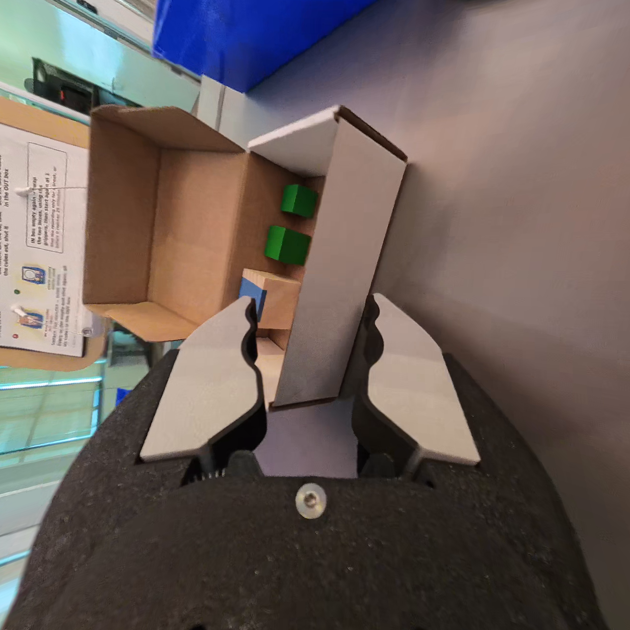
Tell me how much more distant the surface at (77,408) is than the surface at (235,269).
1: 176 centimetres
2: 370 centimetres
2

depth of the surface at (255,375)
1: 2 centimetres
2: 8 centimetres
3: 1 centimetre
4: 4 centimetres
2

So which is further, the surface at (352,234) or the surface at (231,284)?
1: the surface at (352,234)
2: the surface at (231,284)
2

